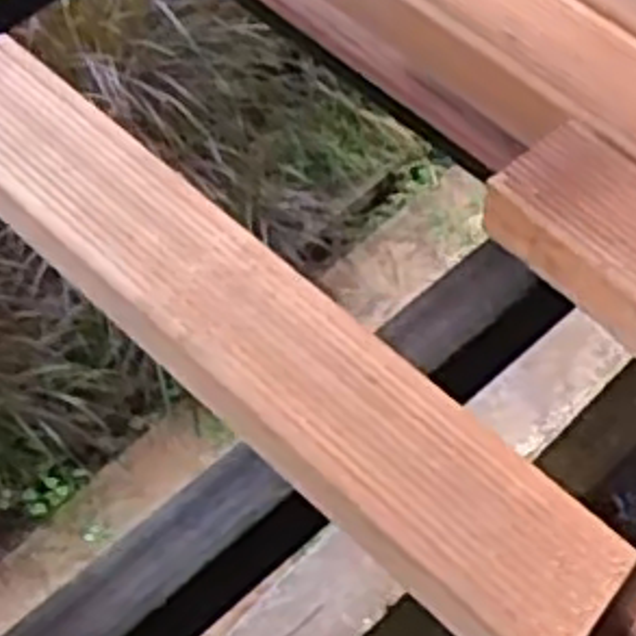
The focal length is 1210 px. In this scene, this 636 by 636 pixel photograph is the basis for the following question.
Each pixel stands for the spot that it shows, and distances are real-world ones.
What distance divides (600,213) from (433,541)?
195 mm

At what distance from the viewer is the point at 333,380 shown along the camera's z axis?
558mm

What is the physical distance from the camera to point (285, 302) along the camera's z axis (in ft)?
1.927

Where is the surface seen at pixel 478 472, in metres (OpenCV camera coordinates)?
(0.071, 0.068, 0.526)

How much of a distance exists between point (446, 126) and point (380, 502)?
339 mm

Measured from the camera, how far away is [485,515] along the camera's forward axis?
515 millimetres

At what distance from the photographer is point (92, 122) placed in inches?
26.39

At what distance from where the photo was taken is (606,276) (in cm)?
57.9

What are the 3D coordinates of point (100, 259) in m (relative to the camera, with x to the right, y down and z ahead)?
(-0.108, -0.029, 0.616)

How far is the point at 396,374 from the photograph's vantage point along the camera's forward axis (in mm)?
559

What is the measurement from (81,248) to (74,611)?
0.211 meters

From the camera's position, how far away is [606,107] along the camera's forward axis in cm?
65.2

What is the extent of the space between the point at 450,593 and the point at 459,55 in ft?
1.093

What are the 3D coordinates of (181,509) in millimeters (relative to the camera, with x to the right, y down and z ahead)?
(-80, 113, 711)

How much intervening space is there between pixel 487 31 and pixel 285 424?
0.887 ft

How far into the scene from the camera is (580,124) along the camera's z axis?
2.089 feet

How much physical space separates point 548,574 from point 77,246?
29.3 cm

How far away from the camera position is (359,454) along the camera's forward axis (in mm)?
536
